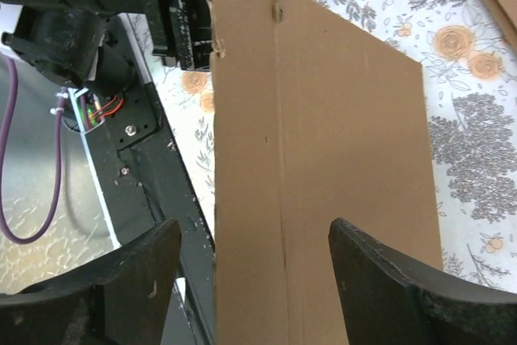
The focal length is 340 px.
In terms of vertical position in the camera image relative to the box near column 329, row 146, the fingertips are further down.
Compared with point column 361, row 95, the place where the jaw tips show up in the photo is lower.
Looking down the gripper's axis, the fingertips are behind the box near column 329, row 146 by 6.6cm.
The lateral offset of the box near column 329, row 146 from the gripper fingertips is 4.4cm to the right.
